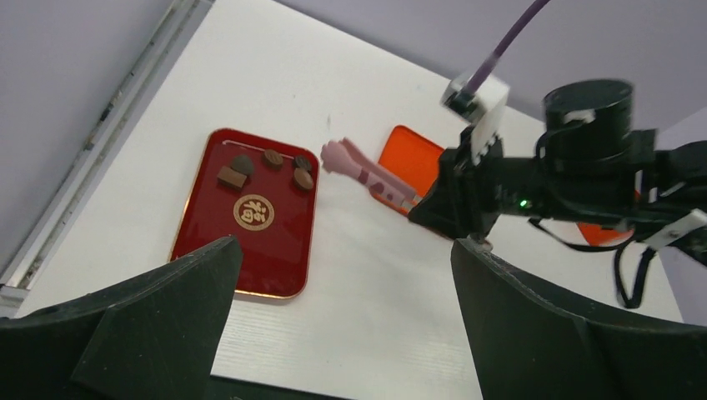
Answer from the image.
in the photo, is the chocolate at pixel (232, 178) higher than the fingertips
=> yes
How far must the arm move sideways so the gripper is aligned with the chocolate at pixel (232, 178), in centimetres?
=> 17.3 centimetres left
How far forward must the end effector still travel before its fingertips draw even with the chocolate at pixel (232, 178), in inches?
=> 10.2 inches
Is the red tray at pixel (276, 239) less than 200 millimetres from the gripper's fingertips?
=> no
